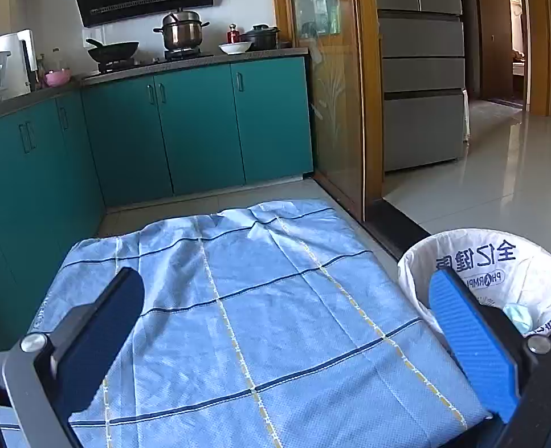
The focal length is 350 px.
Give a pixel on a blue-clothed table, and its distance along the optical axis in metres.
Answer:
(254, 318), 0.434 metres

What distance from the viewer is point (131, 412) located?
0.307m

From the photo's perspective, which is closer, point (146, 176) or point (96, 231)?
point (96, 231)

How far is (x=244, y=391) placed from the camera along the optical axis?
33.3cm

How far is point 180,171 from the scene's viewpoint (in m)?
1.925

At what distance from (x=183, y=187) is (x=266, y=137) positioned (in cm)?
56.4

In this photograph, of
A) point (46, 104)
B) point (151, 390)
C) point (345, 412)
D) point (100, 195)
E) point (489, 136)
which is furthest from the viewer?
point (489, 136)

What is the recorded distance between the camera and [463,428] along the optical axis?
0.256 metres

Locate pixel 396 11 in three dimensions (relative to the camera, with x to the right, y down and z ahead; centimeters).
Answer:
(69.3, -118.8, 164.1)

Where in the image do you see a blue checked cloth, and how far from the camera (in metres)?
(254,353), 0.383 metres

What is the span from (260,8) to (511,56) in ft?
13.877

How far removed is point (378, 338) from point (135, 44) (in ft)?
6.681

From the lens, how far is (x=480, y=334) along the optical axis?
84 millimetres

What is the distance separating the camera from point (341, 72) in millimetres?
1492

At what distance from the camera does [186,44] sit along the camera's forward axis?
5.947 ft

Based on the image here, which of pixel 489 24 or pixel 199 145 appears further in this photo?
pixel 489 24

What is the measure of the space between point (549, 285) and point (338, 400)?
40.1 cm

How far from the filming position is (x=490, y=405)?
7.1 centimetres

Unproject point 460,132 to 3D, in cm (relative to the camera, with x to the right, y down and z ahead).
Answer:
(125.9, -58.7, 208.9)
